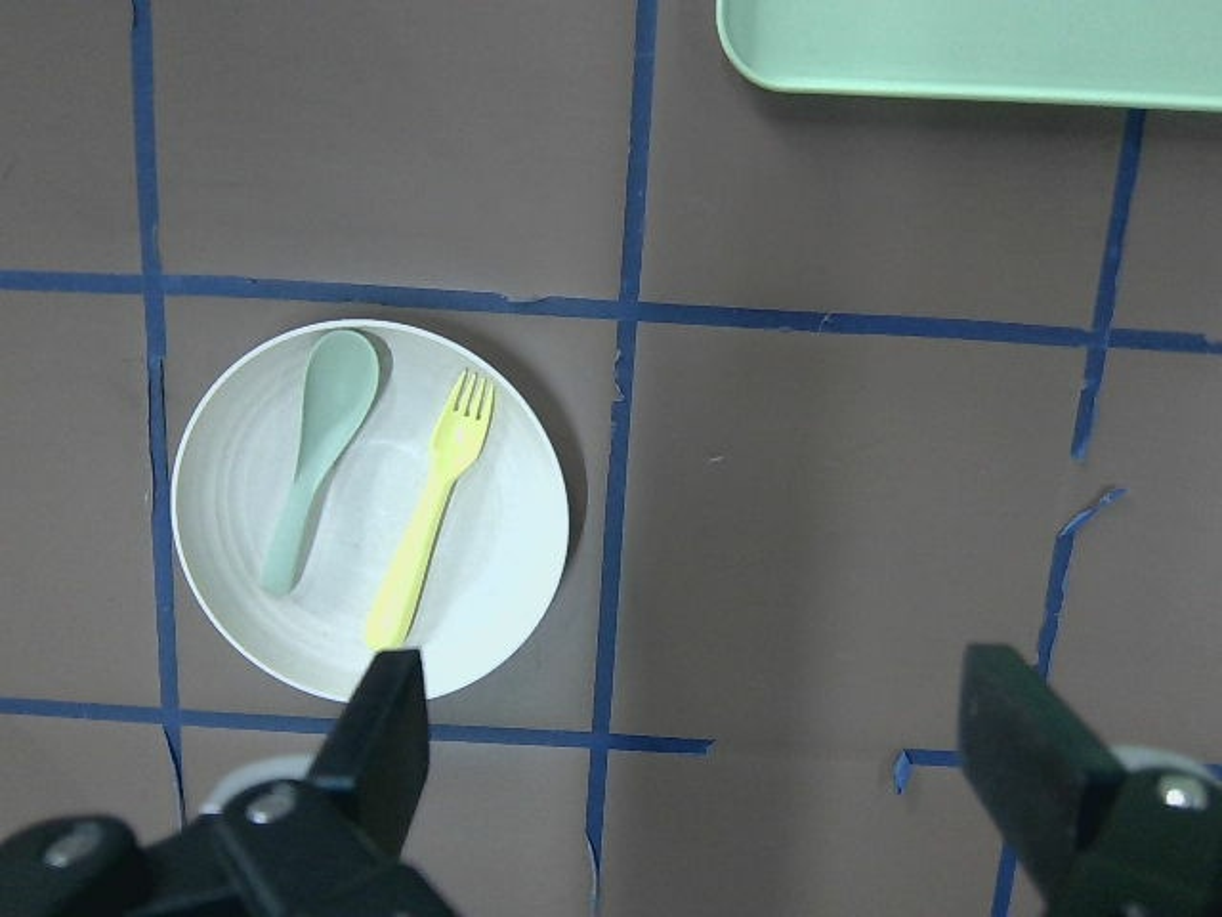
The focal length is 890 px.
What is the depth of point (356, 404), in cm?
44.9
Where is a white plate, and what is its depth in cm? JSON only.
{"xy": [503, 545], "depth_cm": 47.4}
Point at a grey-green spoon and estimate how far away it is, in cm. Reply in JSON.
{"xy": [340, 373], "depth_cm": 44.5}
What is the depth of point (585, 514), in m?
0.473
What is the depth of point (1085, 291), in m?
0.448
